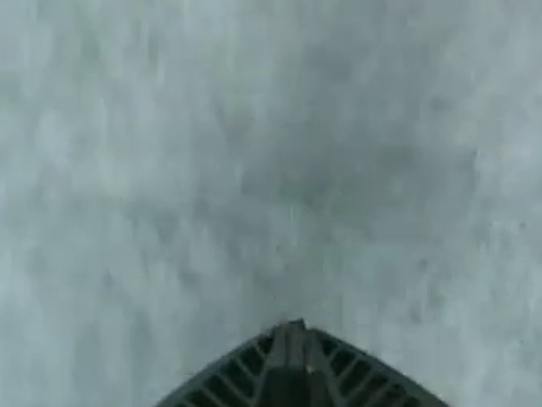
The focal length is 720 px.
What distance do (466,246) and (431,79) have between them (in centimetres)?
6.5

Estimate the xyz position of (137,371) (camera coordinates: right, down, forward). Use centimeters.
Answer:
(-4.2, 5.4, 23.6)

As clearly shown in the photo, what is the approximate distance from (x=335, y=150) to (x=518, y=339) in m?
0.104

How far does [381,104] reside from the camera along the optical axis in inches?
10.40

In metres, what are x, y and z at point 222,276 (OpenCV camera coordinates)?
(-0.016, 0.025, 0.244)

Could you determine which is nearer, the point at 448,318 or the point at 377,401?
the point at 377,401

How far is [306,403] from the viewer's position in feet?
0.384

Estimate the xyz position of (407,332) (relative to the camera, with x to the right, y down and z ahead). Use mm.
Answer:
(50, 48, 260)

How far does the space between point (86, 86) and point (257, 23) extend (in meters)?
0.062

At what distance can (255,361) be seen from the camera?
0.121m

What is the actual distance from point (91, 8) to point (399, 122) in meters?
0.112

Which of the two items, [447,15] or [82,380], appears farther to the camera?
[447,15]

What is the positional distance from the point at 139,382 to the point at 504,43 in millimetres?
187

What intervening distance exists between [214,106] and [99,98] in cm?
3.6

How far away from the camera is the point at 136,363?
0.773 feet

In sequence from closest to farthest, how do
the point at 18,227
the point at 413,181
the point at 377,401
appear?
the point at 377,401 < the point at 18,227 < the point at 413,181

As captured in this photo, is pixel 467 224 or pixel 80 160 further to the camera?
pixel 467 224

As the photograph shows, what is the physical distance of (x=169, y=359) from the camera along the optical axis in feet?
0.782

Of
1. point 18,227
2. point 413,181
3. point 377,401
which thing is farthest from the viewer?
point 413,181

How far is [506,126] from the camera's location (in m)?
0.277

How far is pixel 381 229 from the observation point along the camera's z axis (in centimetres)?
26.0

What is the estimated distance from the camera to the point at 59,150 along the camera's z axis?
0.769ft

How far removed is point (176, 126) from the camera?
9.60 inches
